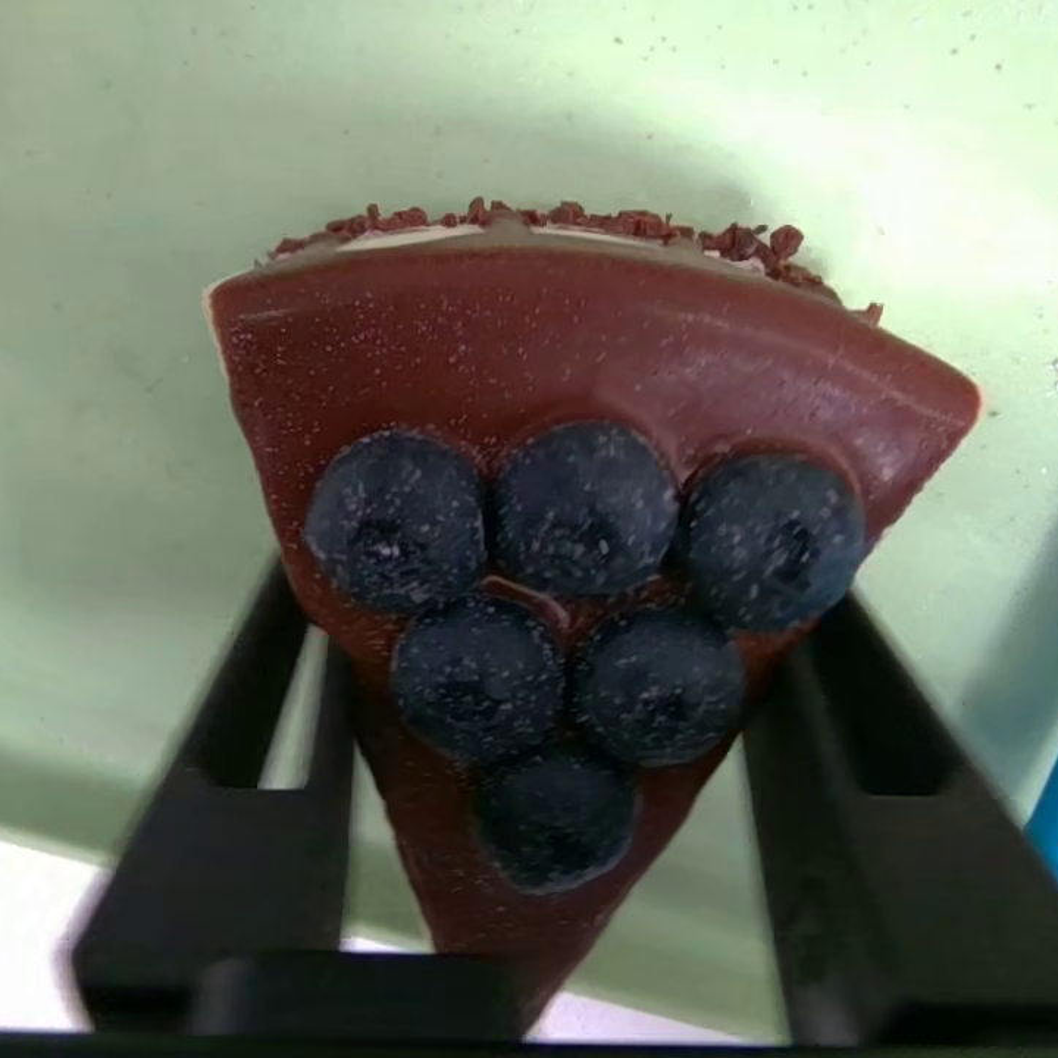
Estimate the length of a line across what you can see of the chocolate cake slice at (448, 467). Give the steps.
Actual size ≈ 7.1 cm
Opposite edges: (208, 292), (762, 696)
Size in pixels = sqrt((762 - 208)^2 + (696 - 292)^2) = 686 px
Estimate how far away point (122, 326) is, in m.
0.129
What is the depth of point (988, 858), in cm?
7.9
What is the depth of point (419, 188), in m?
0.122
